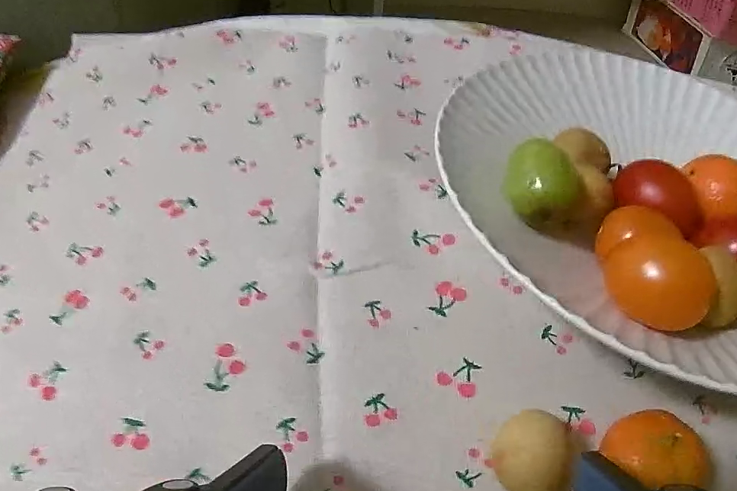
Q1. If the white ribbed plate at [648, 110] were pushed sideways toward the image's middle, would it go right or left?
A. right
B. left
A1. B

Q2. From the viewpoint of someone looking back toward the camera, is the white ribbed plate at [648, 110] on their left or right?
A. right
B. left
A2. B

